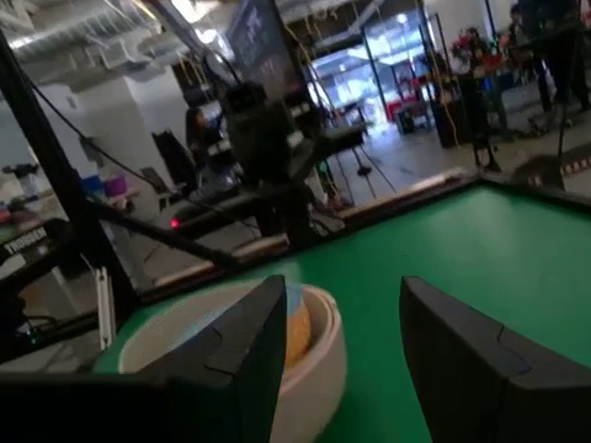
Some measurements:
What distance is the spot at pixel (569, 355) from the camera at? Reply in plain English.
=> The spot at pixel (569, 355) appears at a camera distance of 0.306 m.
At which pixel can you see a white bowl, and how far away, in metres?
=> (320, 358), 0.273 m
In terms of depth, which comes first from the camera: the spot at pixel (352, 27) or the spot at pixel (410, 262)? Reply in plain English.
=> Of the spot at pixel (352, 27) and the spot at pixel (410, 262), the shallower in depth is the spot at pixel (410, 262).
